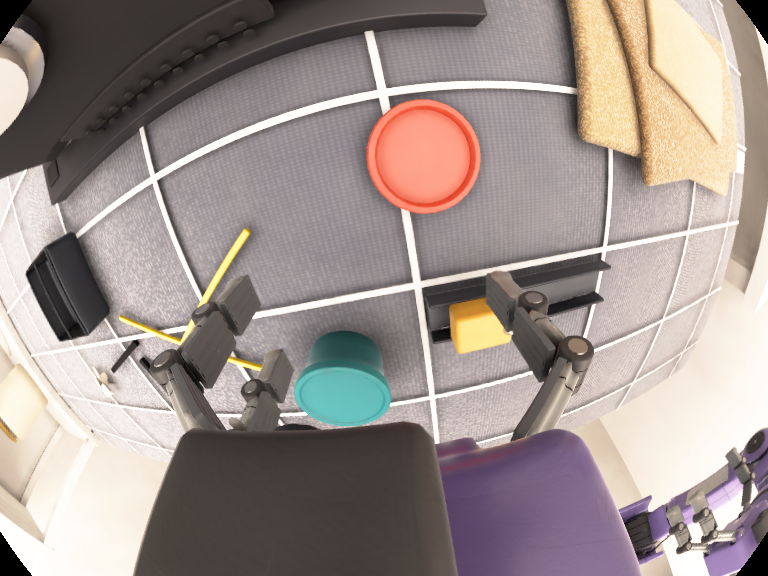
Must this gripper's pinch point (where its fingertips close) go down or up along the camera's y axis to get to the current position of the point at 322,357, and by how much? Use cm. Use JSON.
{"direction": "down", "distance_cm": 4.5}

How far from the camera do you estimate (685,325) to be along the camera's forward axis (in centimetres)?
30.0

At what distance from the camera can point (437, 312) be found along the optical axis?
235 millimetres

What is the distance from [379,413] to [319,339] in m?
0.088

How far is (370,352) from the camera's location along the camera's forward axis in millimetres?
235

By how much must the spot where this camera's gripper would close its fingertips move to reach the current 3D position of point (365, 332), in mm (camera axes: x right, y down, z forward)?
(-12, 29, 98)

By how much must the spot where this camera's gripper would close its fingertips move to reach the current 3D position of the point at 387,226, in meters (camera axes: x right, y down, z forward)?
(0.007, -0.059, 0.051)

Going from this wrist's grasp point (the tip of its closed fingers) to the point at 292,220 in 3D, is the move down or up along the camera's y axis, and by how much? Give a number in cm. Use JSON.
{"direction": "up", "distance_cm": 6.4}

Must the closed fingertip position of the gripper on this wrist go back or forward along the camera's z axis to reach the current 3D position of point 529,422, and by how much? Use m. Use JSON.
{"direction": "back", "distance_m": 0.088}

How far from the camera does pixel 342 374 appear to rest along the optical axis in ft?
0.671

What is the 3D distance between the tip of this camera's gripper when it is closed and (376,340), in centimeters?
11.0

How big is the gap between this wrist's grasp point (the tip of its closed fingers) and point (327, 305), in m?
0.094

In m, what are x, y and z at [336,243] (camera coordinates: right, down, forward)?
(-0.037, -0.035, 0.209)

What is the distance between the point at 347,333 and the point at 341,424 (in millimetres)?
89

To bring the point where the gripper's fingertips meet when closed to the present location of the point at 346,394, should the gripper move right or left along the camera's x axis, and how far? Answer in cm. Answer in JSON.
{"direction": "left", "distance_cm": 2.7}

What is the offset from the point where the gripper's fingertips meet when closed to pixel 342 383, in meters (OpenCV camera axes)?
(-0.029, 0.065, 0.056)

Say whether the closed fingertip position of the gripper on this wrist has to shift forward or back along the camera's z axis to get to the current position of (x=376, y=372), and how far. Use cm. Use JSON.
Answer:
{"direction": "forward", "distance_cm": 5.7}

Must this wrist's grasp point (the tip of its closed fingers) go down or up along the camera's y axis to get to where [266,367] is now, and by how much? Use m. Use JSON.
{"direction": "down", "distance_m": 0.036}

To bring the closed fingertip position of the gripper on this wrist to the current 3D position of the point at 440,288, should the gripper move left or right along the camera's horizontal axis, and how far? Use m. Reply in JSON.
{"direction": "right", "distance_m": 0.053}

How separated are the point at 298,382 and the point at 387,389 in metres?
0.073
